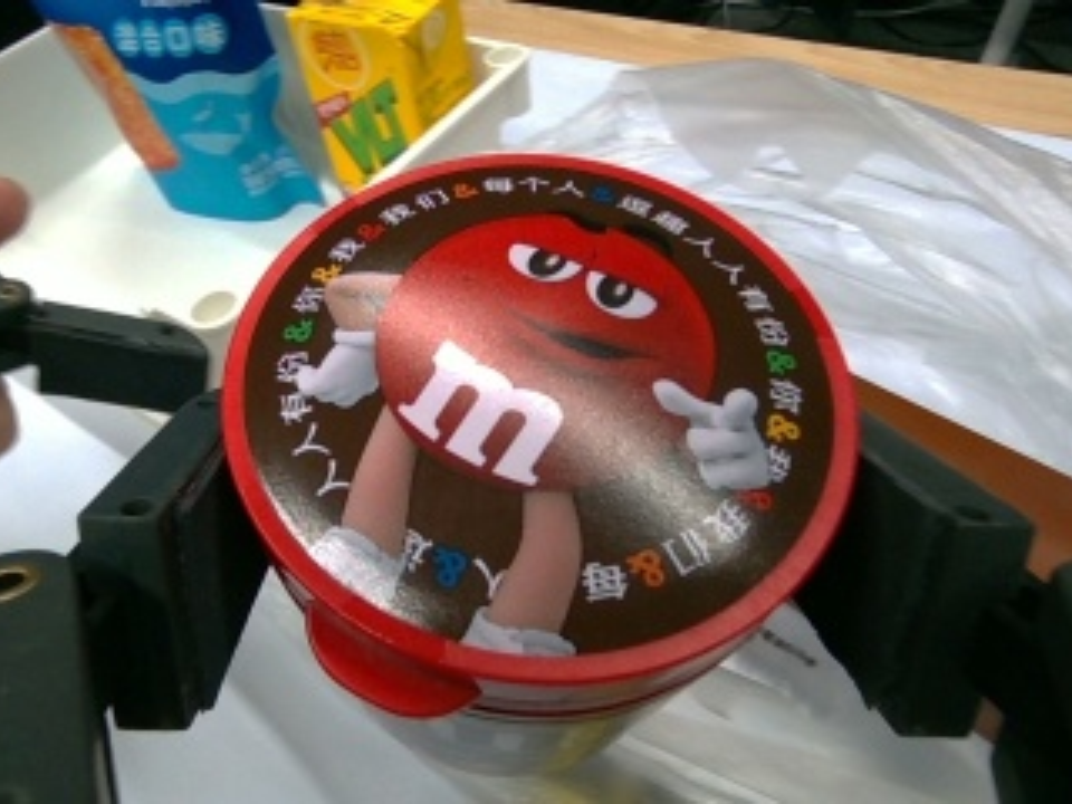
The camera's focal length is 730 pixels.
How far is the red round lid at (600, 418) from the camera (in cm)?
7.7
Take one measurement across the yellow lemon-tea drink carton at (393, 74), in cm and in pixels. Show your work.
Physical span ≈ 7.2 cm
Edge pixels: (314, 99), (467, 51)
Span in the image = sqrt((467 - 314)^2 + (99 - 51)^2) = 160 px
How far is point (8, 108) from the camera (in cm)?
41.6
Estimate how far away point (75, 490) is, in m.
0.301
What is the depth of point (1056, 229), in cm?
17.0
